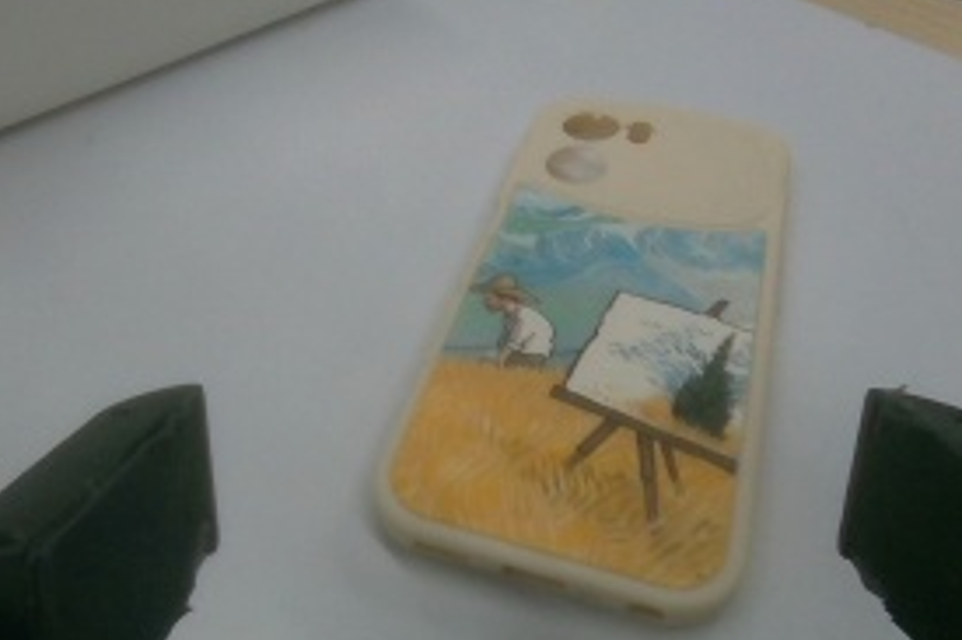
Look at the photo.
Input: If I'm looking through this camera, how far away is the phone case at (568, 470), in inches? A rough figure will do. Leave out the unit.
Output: 6
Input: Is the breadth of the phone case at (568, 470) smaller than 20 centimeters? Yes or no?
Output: yes
